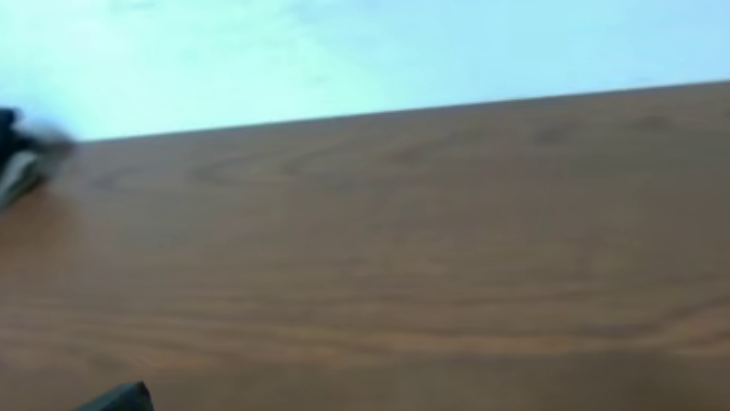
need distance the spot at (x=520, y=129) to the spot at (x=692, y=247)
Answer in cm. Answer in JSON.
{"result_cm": 21.4}
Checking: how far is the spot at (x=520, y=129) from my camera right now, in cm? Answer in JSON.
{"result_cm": 53.4}
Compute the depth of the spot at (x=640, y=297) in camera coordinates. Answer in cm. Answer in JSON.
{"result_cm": 33.1}
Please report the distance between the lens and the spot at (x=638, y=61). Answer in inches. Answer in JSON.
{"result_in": 20.8}
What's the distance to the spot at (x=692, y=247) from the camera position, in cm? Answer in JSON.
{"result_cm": 35.4}
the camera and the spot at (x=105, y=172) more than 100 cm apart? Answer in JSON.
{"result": false}
